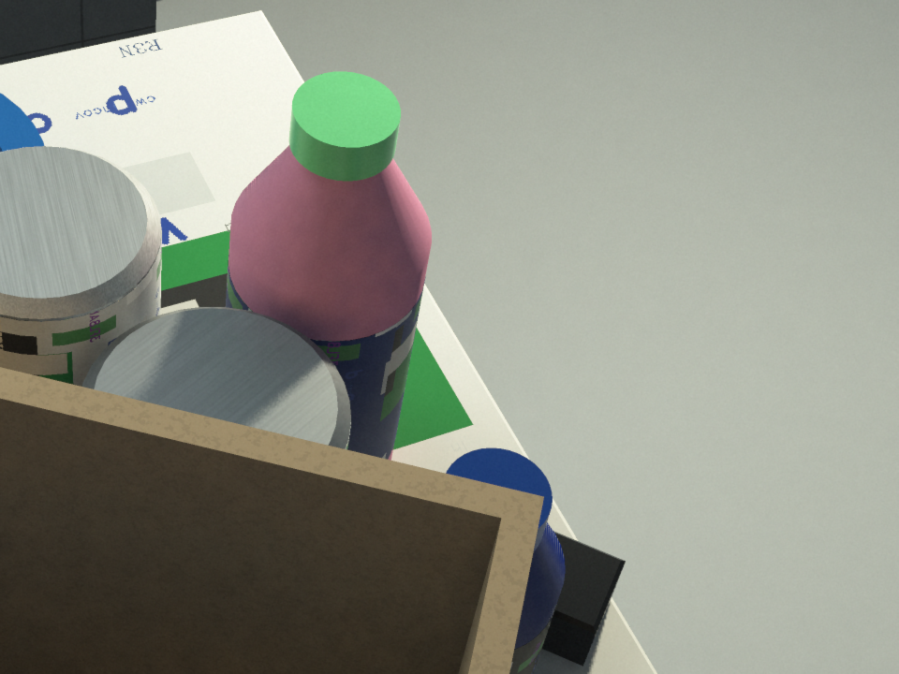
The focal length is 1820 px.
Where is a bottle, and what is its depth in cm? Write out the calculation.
Pixel: (339, 245)
Endpoints: (229, 239), (424, 276)
Size in pixels = √((424 − 229)² + (276 − 239)²) = 198 px
Physical size ≈ 5.8 cm
Distance from the camera = focal length × physical size / size in pixels = 1820 × 5.8 / 198 = 53.3 cm
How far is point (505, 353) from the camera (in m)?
1.59
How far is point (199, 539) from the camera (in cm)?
43.9
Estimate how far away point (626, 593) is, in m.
1.45
